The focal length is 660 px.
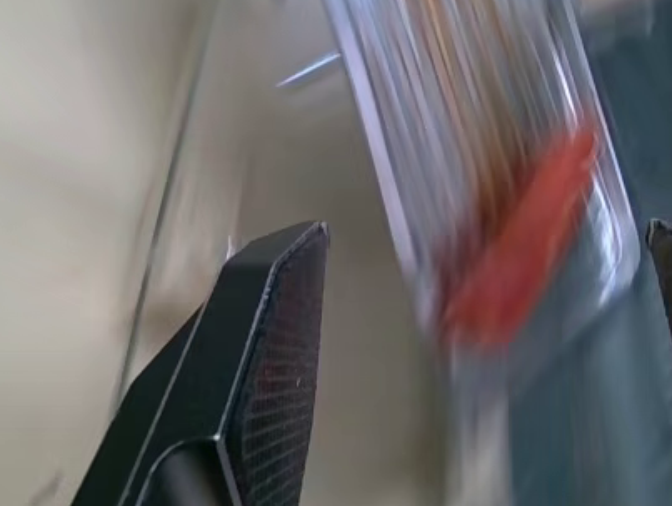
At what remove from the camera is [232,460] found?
0.063 m

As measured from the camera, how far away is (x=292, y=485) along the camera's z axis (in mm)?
82

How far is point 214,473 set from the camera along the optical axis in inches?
2.49

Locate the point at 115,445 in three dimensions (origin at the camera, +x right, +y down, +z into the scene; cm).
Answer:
(-2.0, 1.7, 6.3)

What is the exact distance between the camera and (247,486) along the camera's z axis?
6.7 centimetres

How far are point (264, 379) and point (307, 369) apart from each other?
0.021m

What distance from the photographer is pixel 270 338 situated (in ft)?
0.235

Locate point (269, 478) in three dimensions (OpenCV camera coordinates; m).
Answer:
(-0.007, 0.024, 0.072)

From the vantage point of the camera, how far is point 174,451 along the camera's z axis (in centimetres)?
6.1

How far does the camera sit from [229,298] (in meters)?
0.074

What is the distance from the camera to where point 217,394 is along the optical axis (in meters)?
0.064

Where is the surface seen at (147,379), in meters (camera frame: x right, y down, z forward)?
(-0.019, 0.013, 0.069)

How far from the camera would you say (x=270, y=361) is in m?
0.072
